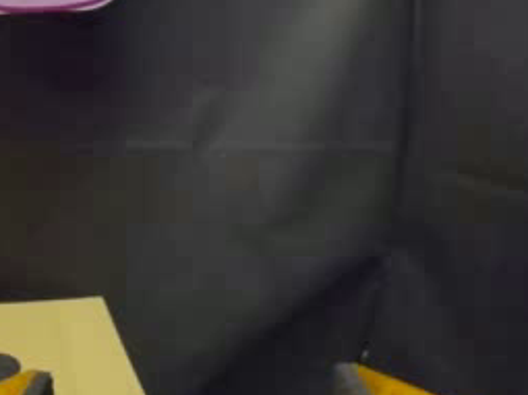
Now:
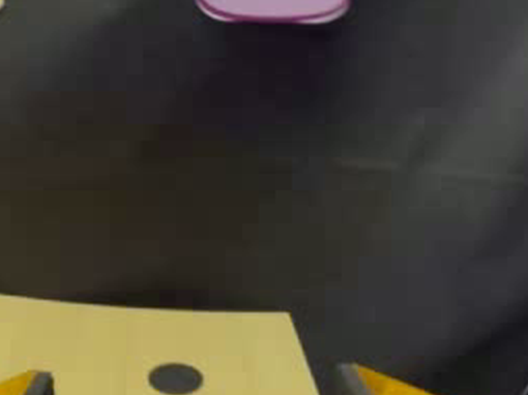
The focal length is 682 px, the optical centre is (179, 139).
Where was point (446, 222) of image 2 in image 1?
[244, 195]
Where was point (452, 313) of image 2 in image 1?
[260, 283]
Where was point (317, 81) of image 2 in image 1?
[99, 68]
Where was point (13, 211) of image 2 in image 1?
out of view
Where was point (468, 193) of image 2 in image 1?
[263, 165]
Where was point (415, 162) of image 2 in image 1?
[205, 139]
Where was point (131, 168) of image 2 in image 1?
out of view
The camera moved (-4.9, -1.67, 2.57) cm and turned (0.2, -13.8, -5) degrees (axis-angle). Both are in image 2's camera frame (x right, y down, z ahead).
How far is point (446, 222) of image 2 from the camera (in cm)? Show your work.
Same point in image 1: (244, 195)
Lens distortion: too large to triangulate
Depth: about 77.3 cm
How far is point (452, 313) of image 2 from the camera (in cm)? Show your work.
Same point in image 1: (260, 283)
Lens distortion: too large to triangulate
Depth: about 80.6 cm
